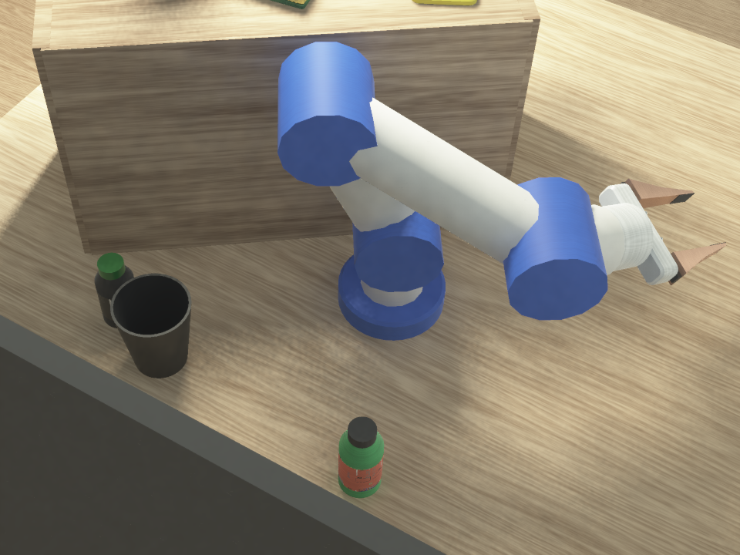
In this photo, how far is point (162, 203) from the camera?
4.411 feet

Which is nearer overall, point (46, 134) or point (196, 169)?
point (196, 169)

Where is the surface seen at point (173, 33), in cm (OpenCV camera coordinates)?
(-20.5, -25.5, 116.8)

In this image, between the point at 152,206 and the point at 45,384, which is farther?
the point at 152,206

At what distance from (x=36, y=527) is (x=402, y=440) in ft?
1.37

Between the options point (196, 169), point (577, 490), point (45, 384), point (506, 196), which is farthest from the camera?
point (196, 169)

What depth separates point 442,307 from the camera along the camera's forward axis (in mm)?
1350

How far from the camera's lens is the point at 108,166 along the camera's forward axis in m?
1.28

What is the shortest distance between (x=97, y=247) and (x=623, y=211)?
0.65 meters

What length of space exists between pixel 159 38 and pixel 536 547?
66.3cm

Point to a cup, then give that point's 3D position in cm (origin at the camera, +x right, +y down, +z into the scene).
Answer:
(154, 315), at (-25.1, 4.4, 129.8)

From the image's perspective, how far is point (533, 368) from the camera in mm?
1314

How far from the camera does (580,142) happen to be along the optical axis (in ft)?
5.11

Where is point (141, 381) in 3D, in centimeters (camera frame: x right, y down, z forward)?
(-26.3, 11.9, 128.5)

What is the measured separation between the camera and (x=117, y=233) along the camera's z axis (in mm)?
1376

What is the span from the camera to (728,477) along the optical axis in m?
1.23

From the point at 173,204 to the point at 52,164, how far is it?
0.812ft

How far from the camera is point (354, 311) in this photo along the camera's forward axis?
131.8 centimetres
